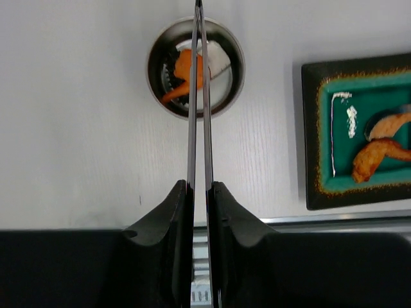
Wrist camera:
Determine how far the end effector tips are from the lunch box at pixel (x=153, y=80). Give it in m. Answer in a sentence.
From the end effector fingertips to the lunch box at pixel (x=153, y=80) it is 0.206 meters.
